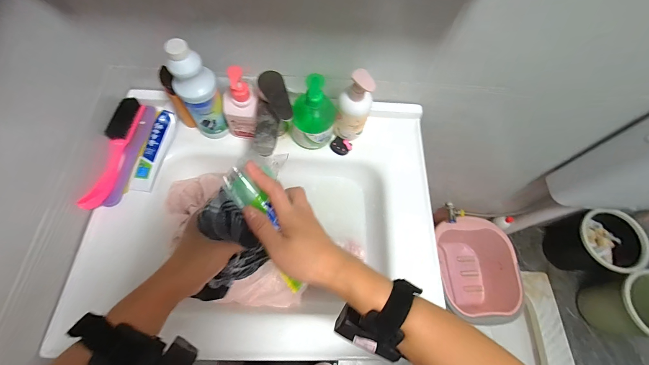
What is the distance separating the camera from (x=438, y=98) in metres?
1.334

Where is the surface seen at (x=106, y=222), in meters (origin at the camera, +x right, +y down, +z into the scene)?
(-0.376, 0.069, 0.493)

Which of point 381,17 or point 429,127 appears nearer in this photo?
point 381,17

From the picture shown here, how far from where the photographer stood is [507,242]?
1149 mm

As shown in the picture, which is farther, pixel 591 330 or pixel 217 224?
pixel 591 330

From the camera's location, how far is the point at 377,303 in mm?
254

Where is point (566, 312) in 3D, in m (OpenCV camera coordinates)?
(1.081, 0.583, 1.282)

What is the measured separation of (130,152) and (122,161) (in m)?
0.021

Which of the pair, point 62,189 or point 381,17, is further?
point 381,17

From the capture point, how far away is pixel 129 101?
0.557 m

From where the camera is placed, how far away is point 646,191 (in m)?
0.904

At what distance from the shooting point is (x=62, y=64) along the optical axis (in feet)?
1.446

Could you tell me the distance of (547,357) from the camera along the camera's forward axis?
4.030ft

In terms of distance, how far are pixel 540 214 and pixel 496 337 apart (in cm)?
64.7

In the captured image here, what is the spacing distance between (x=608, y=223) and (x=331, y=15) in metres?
1.527

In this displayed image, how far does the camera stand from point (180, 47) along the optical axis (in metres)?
0.403

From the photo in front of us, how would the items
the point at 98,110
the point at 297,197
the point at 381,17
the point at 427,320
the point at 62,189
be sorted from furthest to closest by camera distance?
the point at 381,17, the point at 98,110, the point at 62,189, the point at 297,197, the point at 427,320

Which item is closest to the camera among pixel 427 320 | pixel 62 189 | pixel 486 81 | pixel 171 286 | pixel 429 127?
pixel 427 320

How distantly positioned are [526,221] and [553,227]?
1.557 ft

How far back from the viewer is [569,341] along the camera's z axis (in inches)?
49.49

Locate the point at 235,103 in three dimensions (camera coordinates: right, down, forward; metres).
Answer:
(-0.154, -0.137, 0.499)

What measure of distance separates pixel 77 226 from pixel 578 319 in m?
1.798

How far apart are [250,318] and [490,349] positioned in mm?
334
